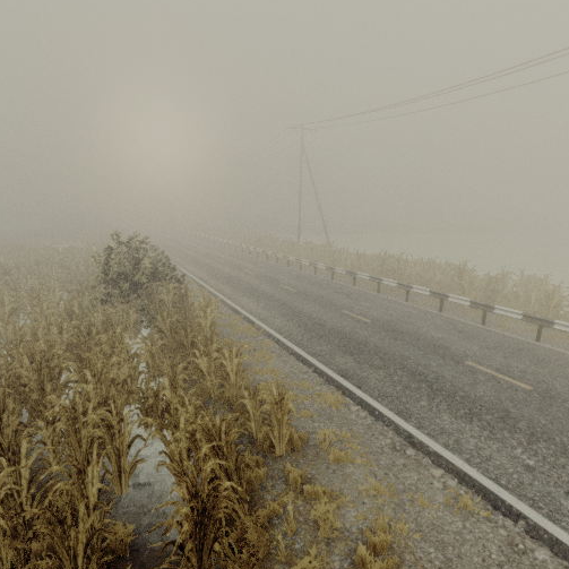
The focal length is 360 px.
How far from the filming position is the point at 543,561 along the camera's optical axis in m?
4.64

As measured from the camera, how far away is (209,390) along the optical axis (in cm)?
877

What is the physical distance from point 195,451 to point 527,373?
8627 mm

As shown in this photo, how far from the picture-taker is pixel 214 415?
8119 millimetres

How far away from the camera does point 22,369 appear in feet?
25.4

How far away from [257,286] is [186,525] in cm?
1629

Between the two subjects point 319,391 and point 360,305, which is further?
point 360,305

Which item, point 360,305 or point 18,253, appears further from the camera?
point 18,253

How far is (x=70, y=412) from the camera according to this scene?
19.2ft

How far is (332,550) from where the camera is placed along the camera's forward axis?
189 inches

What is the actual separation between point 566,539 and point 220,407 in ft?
21.2

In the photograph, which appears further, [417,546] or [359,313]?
[359,313]

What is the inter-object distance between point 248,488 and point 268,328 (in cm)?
778

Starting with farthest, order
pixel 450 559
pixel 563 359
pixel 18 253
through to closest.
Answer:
1. pixel 18 253
2. pixel 563 359
3. pixel 450 559

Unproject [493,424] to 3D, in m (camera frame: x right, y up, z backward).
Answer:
(4.25, -2.87, -7.30)

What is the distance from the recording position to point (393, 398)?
8.40 meters

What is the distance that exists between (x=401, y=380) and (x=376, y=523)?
4.43 meters

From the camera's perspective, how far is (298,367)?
34.3 ft

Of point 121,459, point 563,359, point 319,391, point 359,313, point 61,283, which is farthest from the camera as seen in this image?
point 61,283

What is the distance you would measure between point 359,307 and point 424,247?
113 ft

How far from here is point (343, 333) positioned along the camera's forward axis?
12.6 m

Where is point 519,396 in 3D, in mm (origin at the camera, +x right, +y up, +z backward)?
(5418, -2600, -8320)
